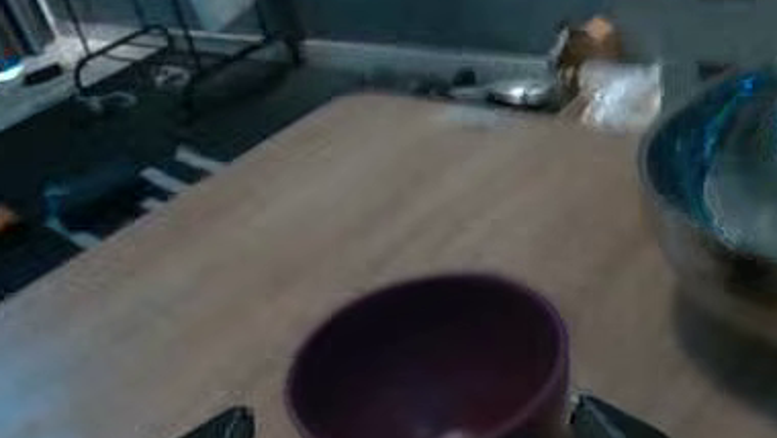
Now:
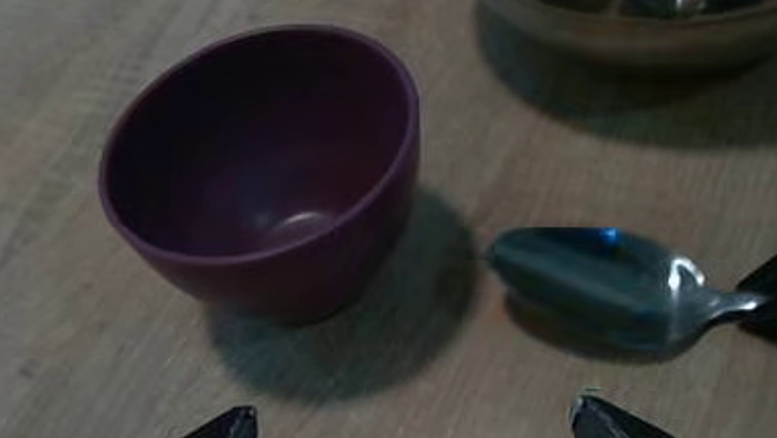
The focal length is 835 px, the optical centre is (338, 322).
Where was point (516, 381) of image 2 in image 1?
out of view
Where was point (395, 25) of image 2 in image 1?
[600, 284]
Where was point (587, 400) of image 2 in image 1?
on the gripper
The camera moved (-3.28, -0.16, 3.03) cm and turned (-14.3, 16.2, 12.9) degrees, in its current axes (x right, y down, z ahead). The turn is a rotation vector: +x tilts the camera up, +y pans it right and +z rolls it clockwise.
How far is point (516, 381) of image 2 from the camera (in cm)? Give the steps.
Match in image 1: out of view, so can't triangulate
Depth ≈ 26.5 cm
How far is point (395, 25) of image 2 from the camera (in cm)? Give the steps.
Match in image 1: (600, 284)
Lens distortion: small
With the camera's turn undone = (600, 284) rotated by (14.3, -16.2, -12.9) degrees = (324, 43)
Shift in x = 324 - 395 = -71 px
Pixels from centre = 324 - 338 = -14 px
Depth = (focal length * move right - pixels from centre * move ahead) / shift = (835 * (-3.28) - (-14) * 3.03) / (-71) = (-2738.8 - (-42.42)) / (-71) = -2696.38 / (-71) = 38.0 cm
